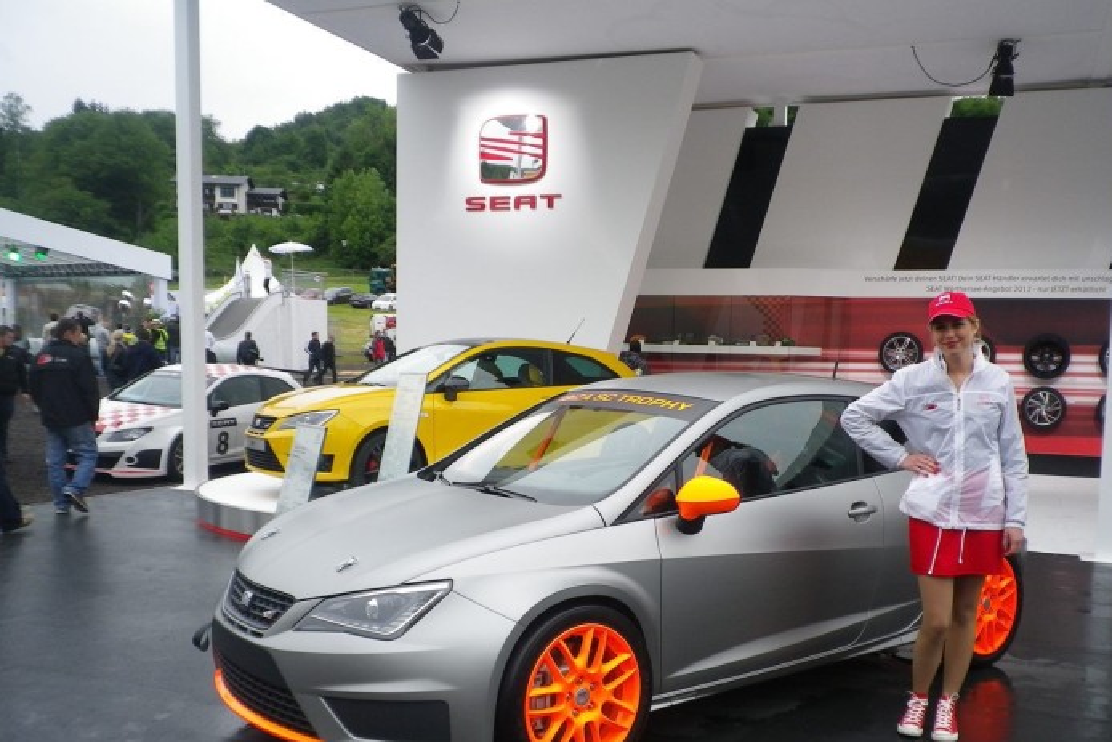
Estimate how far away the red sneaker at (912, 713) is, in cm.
416.5
